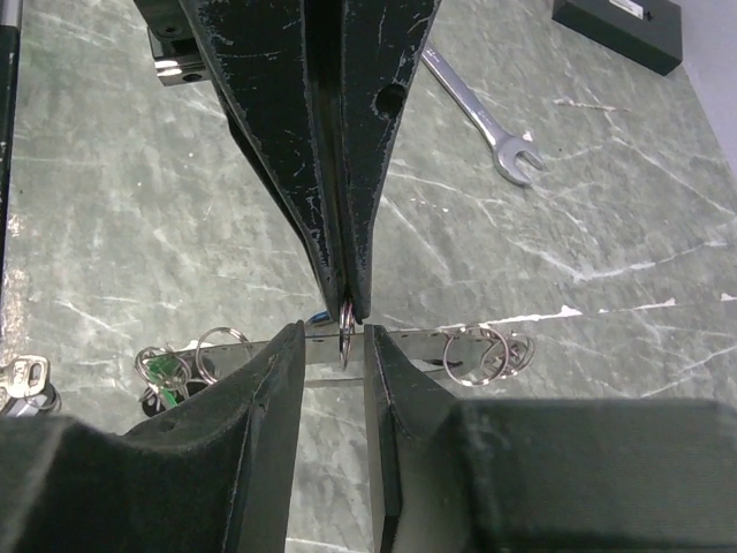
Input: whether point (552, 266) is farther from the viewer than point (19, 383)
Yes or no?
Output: Yes
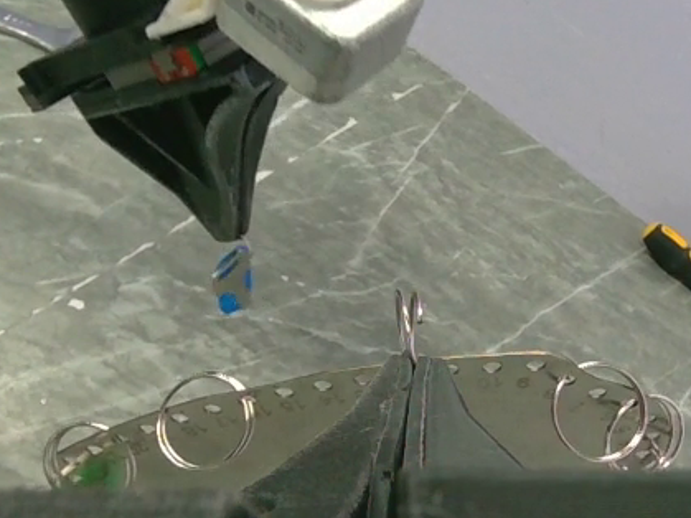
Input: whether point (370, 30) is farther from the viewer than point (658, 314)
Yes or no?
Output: No
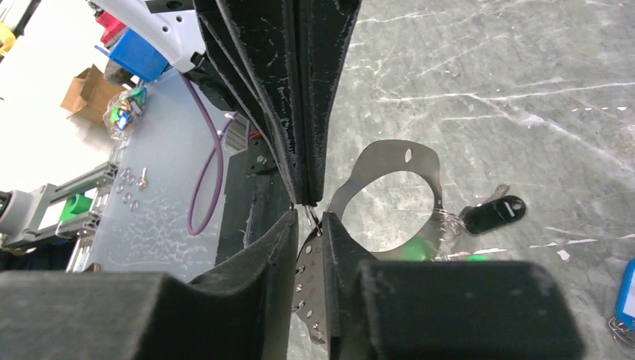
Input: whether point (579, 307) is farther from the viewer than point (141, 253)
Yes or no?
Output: No
